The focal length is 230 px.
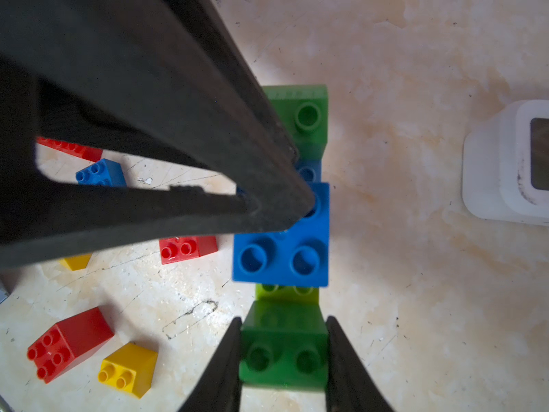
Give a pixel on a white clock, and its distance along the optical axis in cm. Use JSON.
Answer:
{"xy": [543, 163], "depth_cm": 14.6}

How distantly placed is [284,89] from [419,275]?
182mm

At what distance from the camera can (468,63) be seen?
202 mm

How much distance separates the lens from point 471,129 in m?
0.197

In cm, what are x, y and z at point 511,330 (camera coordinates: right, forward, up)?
(18.8, 18.2, -9.2)

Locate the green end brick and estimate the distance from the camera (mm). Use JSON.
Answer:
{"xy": [283, 352], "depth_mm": 82}

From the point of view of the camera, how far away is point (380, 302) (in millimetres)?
195

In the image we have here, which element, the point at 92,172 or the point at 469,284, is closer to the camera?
the point at 469,284

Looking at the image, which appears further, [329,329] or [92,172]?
[92,172]

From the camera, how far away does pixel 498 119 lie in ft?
0.531

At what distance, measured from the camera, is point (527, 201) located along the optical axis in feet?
0.472

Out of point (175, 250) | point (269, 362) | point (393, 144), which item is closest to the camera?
point (269, 362)

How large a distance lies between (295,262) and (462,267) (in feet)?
0.627

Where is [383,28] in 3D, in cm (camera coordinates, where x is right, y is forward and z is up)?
(10.3, 21.3, 15.6)

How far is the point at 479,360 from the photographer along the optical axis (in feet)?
0.601

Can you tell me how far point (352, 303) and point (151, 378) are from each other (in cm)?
19.1

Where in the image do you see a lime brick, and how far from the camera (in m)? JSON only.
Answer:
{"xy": [287, 292], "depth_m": 0.106}

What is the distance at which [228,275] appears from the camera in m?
0.212

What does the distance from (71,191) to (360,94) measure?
0.729 ft

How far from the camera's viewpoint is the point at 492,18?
0.202m
